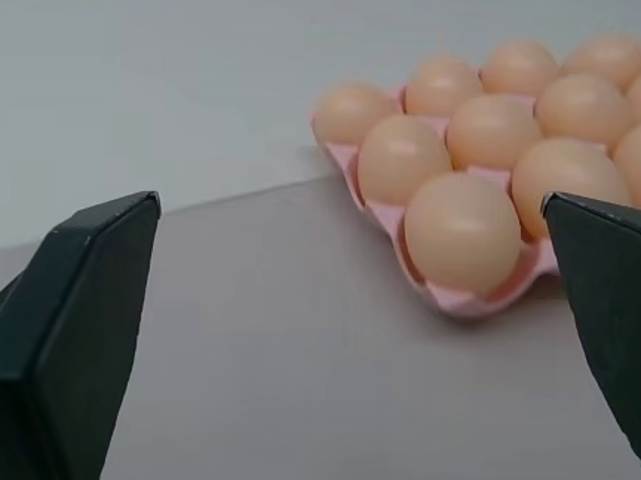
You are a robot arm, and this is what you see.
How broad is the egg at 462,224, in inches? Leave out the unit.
1.6

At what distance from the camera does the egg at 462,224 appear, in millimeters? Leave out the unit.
205

